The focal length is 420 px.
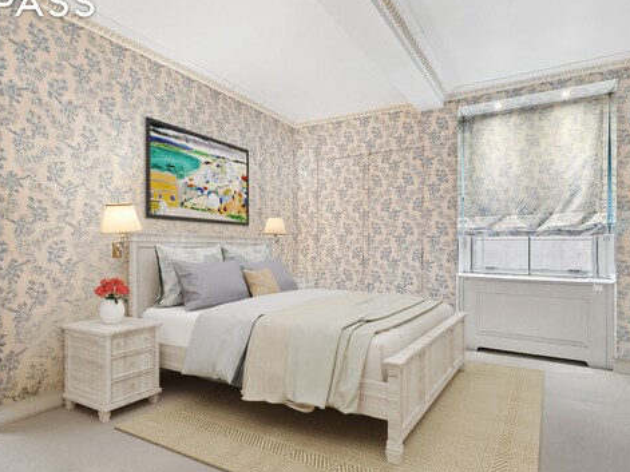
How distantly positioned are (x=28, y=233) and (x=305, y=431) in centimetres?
215

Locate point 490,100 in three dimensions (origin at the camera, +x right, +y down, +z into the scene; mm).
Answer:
(1827, -1416, 4669)

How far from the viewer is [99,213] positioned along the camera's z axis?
3089 millimetres

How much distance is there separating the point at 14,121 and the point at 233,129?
2336 millimetres

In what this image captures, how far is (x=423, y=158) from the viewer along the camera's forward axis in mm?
5057

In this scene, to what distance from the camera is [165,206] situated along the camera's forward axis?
371 cm

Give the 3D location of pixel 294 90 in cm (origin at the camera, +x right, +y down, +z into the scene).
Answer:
(-23, -158, 466)

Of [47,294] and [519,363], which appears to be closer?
[47,294]

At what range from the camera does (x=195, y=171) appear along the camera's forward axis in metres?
4.05

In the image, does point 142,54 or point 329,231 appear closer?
point 142,54

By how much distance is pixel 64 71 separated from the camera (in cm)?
285

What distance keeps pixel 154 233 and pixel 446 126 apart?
338 centimetres

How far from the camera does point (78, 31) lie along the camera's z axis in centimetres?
294

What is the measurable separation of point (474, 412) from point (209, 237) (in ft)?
8.77

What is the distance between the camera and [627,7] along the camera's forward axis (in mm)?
3255

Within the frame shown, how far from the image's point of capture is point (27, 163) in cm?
261

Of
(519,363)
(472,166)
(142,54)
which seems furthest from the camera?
(472,166)

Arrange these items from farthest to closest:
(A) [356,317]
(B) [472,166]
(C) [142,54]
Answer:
(B) [472,166] > (C) [142,54] > (A) [356,317]

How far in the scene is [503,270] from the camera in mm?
4980

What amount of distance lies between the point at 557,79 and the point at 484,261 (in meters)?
1.99

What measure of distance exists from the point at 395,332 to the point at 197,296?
1.48 m

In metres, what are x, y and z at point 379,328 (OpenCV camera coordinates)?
(0.36, 0.53, 2.46)

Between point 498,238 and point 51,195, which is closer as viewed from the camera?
point 51,195
